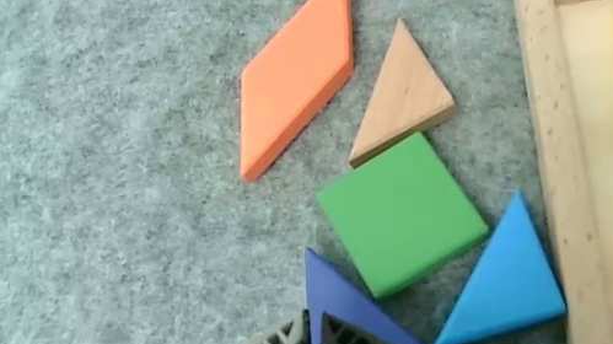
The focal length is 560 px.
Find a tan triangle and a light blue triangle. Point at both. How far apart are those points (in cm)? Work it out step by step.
Tan triangle: pixel (402, 95), depth ≈ 16.2 cm
Light blue triangle: pixel (506, 278), depth ≈ 13.7 cm
Gap in the image plane ≈ 5.6 cm
Depth gap = 16.2 - 13.7 = 2.5 cm
Total distance = √(gap in the image plane² + depth gap²) = √(5.6² + 2.5²) = 6.1 cm
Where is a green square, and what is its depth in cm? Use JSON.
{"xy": [402, 211], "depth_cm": 14.8}
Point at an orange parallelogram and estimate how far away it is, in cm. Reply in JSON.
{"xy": [295, 69], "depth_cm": 17.2}
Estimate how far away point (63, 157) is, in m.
0.180
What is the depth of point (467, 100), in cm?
16.8
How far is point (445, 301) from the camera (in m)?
0.154
